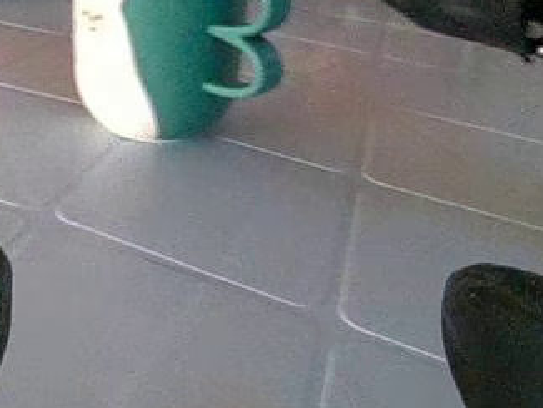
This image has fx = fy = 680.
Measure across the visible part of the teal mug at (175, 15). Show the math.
Physical span ≈ 9.7 cm
Edge pixels: (74, 19), (287, 11)
Apparent span = √((287 - 74)² + (19 - 11)²) = 213 px
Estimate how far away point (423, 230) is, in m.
0.28
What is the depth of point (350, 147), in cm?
33.9
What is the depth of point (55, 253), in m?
0.24
